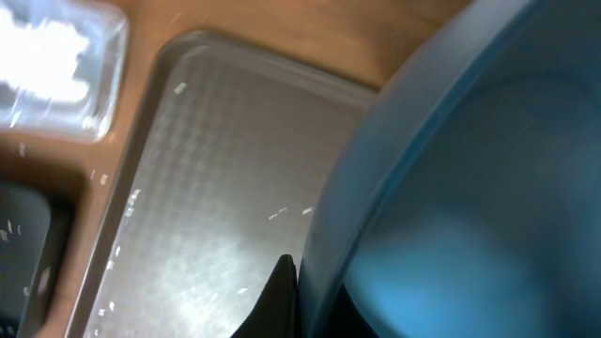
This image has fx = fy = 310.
Q: Say the depth of the spot at pixel [88, 125]. (Unit: cm) Write numbers in words.
A: thirty-three centimetres
Q: Say the depth of the spot at pixel [285, 99]. (Unit: cm) Write numbers in words.
A: thirty-four centimetres
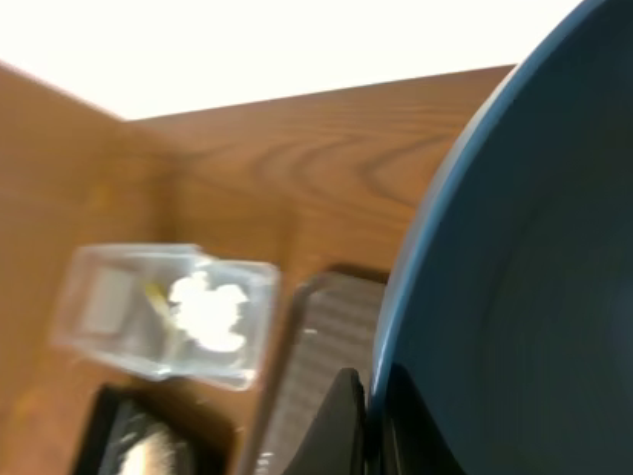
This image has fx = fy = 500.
Q: Say the depth of the spot at pixel [308, 334]. (Unit: cm) Write numbers in words.
A: fifty centimetres
Q: Say the depth of the spot at pixel [193, 446]. (Unit: cm) Write numbers in words.
A: fifty-seven centimetres
